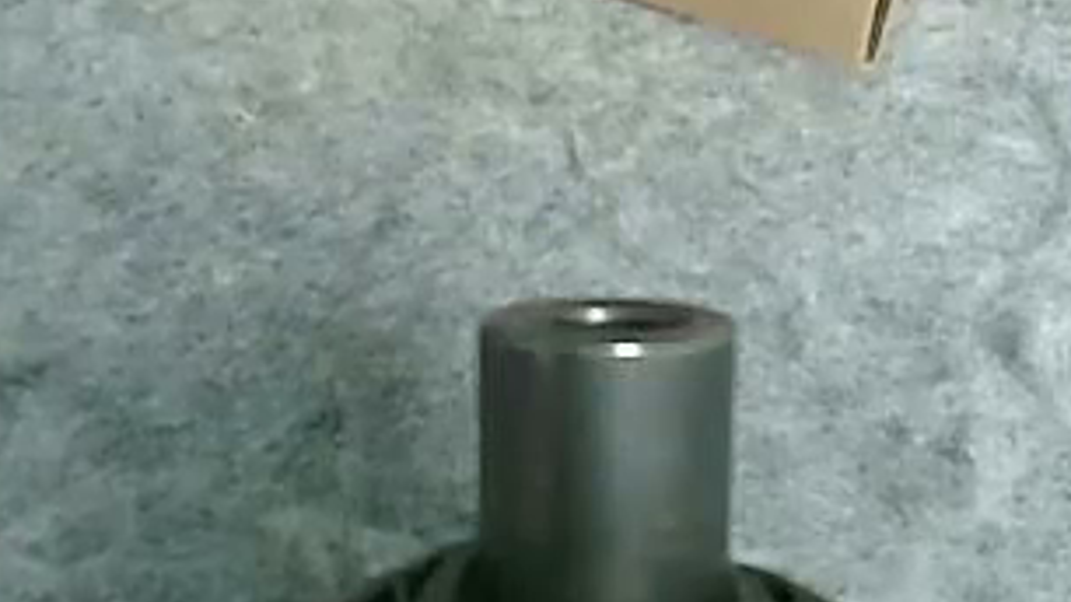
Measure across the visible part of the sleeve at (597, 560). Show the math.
True size ~ 1.8 cm
Edges: (487, 559), (729, 563)
Apparent size = sqrt((729 - 487)**2 + (563 - 559)**2) = 242 px
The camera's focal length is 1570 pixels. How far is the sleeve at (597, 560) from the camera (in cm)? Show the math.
Distance = focal length * true size / apparent size = 1570 * 1.8 / 242 = 11.7 cm
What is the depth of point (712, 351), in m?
0.12
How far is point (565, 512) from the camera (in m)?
0.11
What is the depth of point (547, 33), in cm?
24.1
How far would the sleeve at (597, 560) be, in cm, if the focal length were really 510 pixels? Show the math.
Distance = focal length * true size / apparent size = 510 * 1.8 / 242 = 3.8 cm
